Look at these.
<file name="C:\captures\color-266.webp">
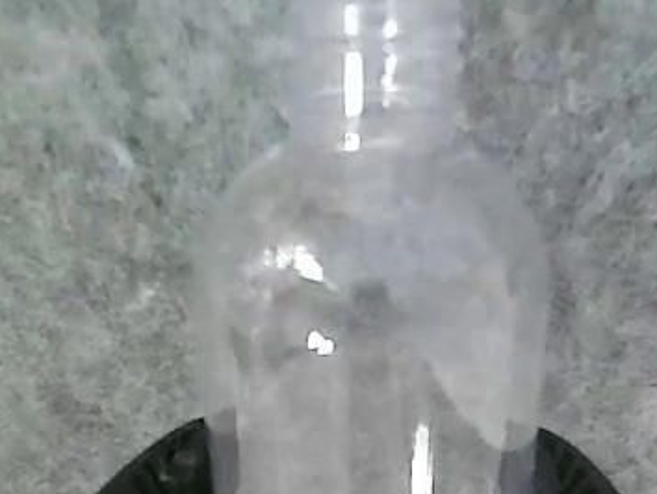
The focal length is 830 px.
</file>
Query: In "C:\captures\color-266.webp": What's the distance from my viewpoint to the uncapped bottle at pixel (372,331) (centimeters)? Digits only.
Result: 12.5
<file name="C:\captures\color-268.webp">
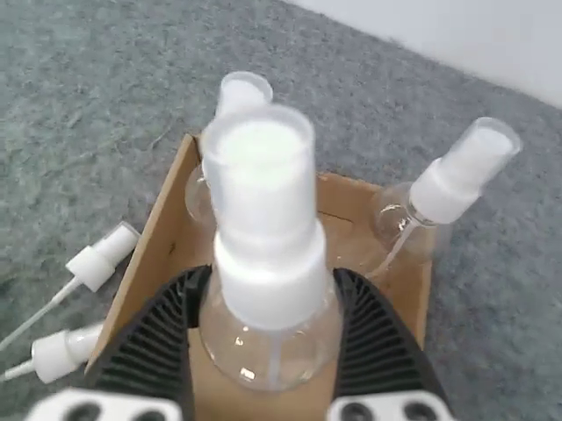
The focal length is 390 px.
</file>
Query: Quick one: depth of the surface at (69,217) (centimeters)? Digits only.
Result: 26.7
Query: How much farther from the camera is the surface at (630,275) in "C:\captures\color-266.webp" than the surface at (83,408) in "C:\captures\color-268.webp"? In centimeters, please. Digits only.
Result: 5.7
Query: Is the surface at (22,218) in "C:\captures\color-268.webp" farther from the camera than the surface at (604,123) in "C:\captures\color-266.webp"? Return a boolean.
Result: True
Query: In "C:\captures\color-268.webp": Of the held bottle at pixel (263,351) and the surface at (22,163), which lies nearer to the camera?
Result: held bottle at pixel (263,351)
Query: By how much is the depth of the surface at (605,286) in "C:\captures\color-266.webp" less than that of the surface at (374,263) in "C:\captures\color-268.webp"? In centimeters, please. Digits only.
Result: 14.3
